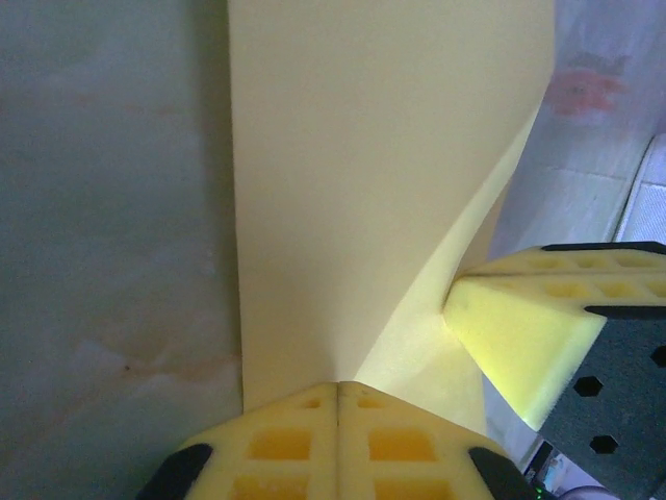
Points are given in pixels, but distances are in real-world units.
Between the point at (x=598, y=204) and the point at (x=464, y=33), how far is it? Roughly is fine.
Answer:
23 cm
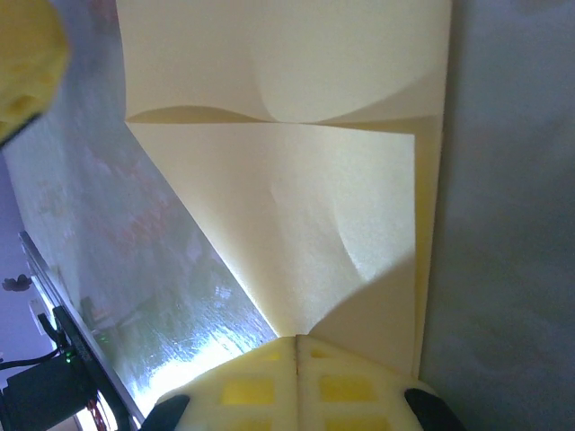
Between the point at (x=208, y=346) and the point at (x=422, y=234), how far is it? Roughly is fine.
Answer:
11 cm
